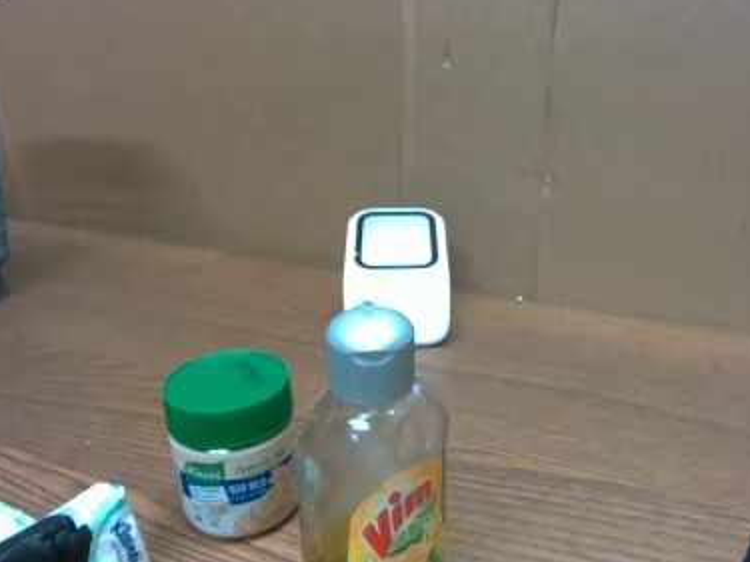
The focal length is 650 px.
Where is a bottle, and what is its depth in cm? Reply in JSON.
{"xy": [373, 439], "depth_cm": 22.8}
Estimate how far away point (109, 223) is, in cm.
87.4
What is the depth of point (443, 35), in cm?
59.5
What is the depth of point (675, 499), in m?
0.38
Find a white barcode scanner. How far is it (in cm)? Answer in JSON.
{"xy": [395, 247], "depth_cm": 57.3}
